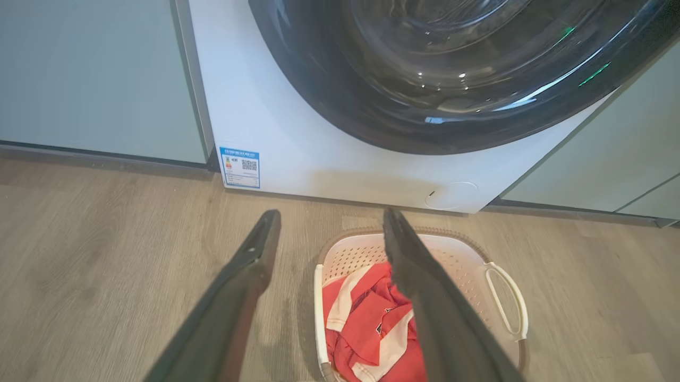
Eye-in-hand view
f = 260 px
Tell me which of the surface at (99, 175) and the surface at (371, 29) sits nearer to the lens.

the surface at (371, 29)

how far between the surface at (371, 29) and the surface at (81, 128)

49.2 centimeters

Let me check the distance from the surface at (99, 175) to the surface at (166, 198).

15.7 centimeters

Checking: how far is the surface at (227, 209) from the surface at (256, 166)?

13.3 centimeters

